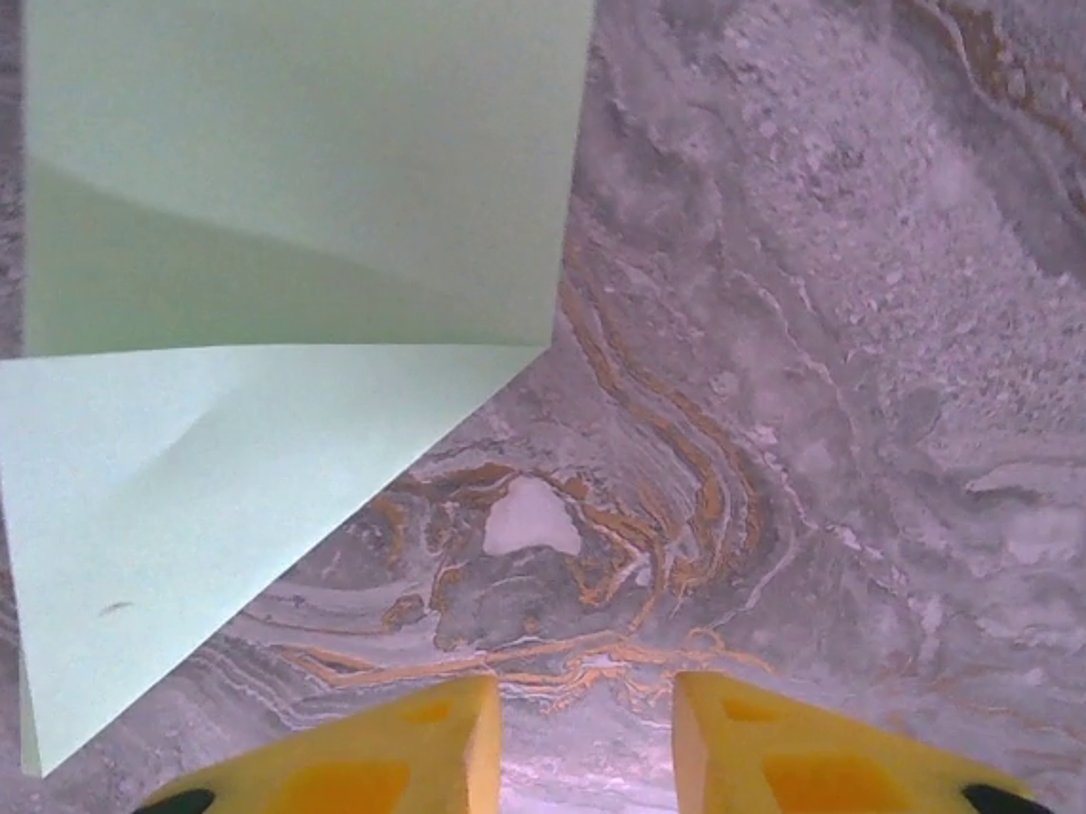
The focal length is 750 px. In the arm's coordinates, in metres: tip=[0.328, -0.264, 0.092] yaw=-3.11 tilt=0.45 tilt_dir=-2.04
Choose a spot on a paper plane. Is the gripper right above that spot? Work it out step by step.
Paper plane: at (278, 263)
Going straight down, the gripper lands at: (509, 574)
Gap right in the picture ≈ -0.046 m
Gap up in the picture ≈ 0.066 m
Picture right, in the arm's axes = (cos(yaw), sin(yaw)) = (cos(-3.11), sin(-3.11)) = (-1.000, -0.032)
Picture up, in the arm's axes = (-sin(yaw), cos(yaw)) = (0.032, -1.000)
Move = gap right × picture right + gap up × picture up = -0.046 × (-1.000, -0.032) + 0.066 × (0.032, -1.000) = (0.048, -0.065) m
Target = tip + move = (0.328, -0.264) + (0.048, -0.065) = (0.376, -0.329) m
Length of the move = √(0.048² + (-0.065)²) = 0.081 m
Lined up (within 0.02 m)? 0.081 ≥ 0.02, so no
